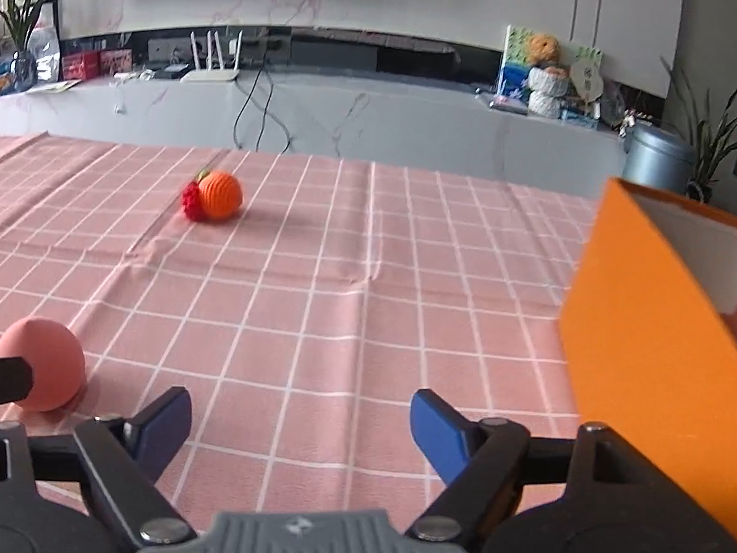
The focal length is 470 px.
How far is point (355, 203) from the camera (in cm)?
45.0
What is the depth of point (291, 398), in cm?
24.6
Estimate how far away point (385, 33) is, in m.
1.483
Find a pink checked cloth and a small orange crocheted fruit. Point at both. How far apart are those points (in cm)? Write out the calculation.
Pink checked cloth: pixel (356, 286), depth ≈ 33.2 cm
Small orange crocheted fruit: pixel (222, 197), depth ≈ 39.1 cm
Difference in the image plane ≈ 13.2 cm
Depth difference = 39.1 - 33.2 = 5.9 cm
Straight-line distance = √(difference in the image plane² + depth difference²) = √(13.2² + 5.9²) = 14.5 cm
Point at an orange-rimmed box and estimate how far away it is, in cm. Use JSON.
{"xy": [658, 367], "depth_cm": 16.0}
